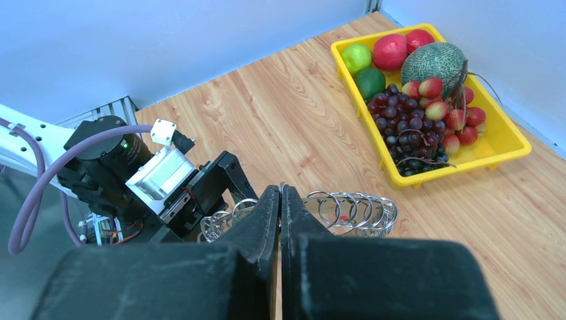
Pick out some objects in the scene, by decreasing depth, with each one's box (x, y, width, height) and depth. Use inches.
green apple: [341, 43, 31, 32]; 24.7 in
red apple: [406, 29, 29, 25]; 24.6 in
red apple: [372, 33, 36, 38]; 23.7 in
dark green lime: [354, 67, 32, 34]; 23.4 in
green melon: [401, 42, 65, 55]; 20.7 in
yellow plastic basket: [331, 23, 201, 166]; 20.7 in
dark grape bunch: [367, 83, 82, 94]; 19.1 in

